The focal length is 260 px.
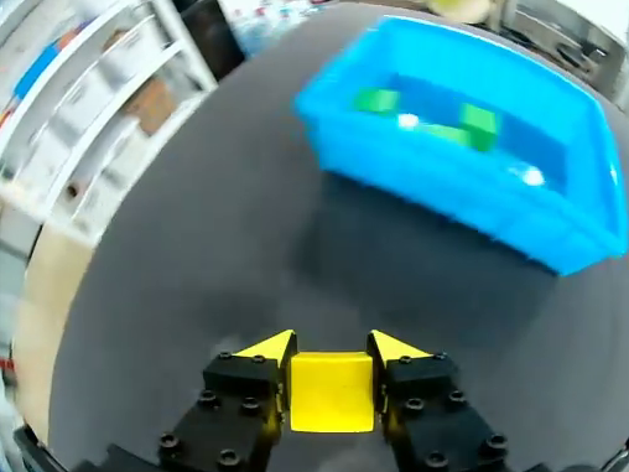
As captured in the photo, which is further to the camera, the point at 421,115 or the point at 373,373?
the point at 421,115

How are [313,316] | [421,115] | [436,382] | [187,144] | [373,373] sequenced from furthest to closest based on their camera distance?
[187,144] → [421,115] → [313,316] → [373,373] → [436,382]

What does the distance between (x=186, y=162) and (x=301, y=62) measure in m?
0.191

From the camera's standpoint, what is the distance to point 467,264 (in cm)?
15.9

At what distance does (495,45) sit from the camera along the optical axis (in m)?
0.139

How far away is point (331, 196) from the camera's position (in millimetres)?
200

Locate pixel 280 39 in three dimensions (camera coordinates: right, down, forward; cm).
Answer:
(-6.0, -31.3, 32.7)

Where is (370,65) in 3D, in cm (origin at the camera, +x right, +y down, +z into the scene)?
(4.4, -14.2, 17.9)

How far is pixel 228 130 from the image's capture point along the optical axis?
254 millimetres

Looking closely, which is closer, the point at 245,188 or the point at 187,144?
the point at 245,188

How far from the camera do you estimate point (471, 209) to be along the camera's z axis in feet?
0.479

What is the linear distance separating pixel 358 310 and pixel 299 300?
41 millimetres

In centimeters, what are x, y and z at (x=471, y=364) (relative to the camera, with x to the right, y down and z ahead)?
(10.2, 8.6, 13.4)

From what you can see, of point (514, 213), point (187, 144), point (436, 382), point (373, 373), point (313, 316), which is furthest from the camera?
point (187, 144)

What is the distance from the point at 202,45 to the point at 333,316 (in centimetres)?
156.5

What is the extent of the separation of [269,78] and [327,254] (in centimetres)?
23.9

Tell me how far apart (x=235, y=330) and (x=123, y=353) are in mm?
139

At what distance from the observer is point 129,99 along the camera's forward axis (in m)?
0.961

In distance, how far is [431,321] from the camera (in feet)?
0.498

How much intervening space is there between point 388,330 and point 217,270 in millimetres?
135

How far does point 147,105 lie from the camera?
107.9cm

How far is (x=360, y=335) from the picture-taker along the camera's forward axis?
6.24 inches

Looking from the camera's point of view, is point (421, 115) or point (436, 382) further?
point (421, 115)
